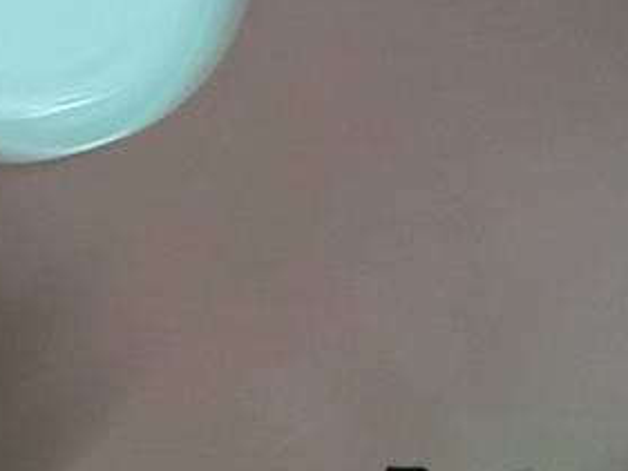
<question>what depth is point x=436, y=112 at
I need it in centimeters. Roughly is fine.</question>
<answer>Approximately 54 cm</answer>
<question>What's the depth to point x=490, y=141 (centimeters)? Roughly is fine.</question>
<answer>Approximately 57 cm</answer>
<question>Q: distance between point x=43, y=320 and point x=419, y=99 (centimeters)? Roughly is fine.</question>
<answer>Approximately 26 cm</answer>
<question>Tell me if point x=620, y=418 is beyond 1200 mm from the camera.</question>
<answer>Nope</answer>
